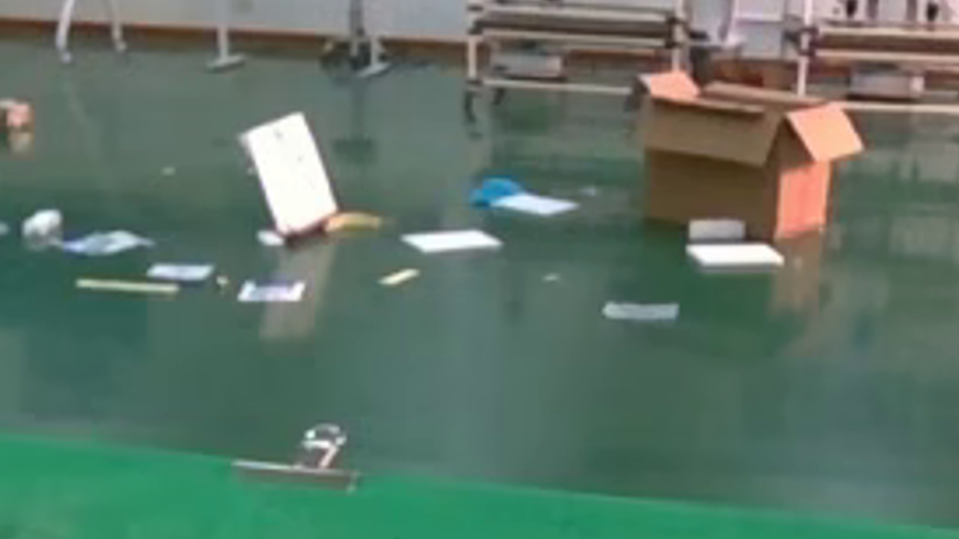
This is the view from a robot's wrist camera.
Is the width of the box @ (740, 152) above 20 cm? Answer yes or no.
Yes.
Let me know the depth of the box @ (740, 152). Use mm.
4207 mm.
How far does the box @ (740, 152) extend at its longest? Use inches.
23.8 in.
